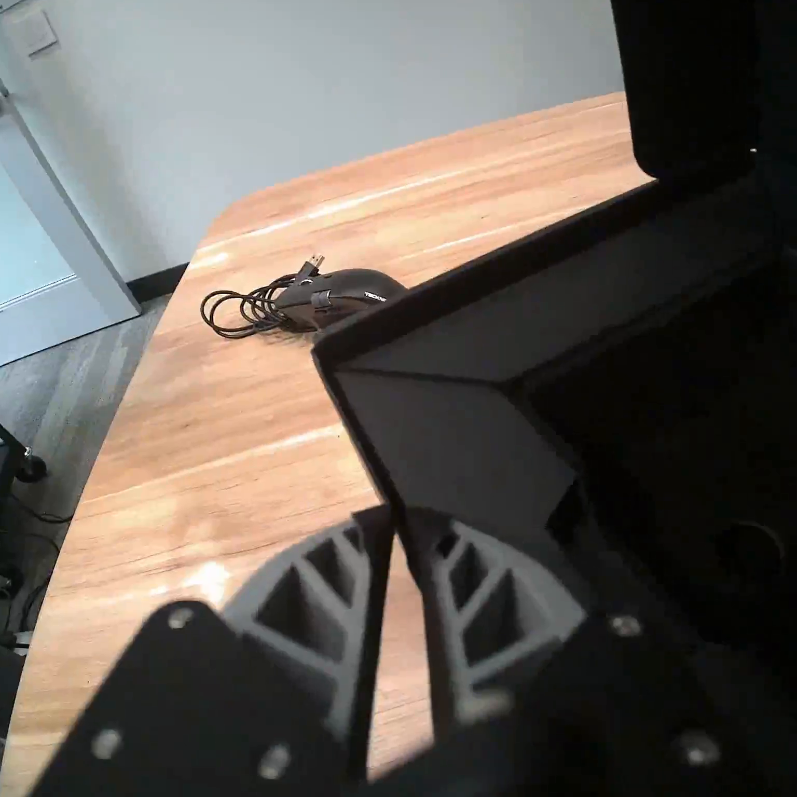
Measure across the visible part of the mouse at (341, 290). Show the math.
True size: about 8.7 cm
Endpoints: (285, 314), (383, 273)
Apparent size = sqrt((383 - 285)^2 + (314 - 273)^2) = 106 px
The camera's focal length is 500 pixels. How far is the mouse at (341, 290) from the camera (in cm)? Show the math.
Depth = focal length * true size / apparent size = 500 * 8.7 / 106 = 41.0 cm
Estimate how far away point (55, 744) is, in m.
0.228
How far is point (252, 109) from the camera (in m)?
1.738
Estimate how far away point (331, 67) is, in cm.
168.8
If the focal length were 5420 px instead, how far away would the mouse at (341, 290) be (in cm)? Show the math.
Depth = focal length * true size / apparent size = 5420 * 8.7 / 106 = 444.8 cm
